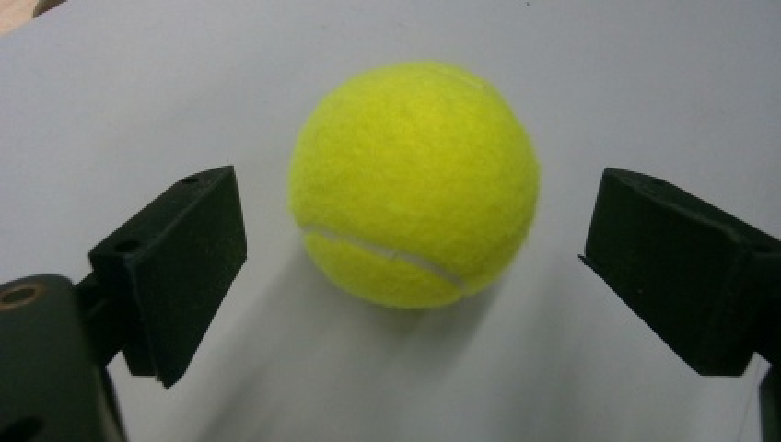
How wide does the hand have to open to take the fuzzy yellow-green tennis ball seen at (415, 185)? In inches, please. 2.3 inches
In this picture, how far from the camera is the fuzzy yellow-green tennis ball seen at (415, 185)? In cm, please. 8.0 centimeters, roughly.
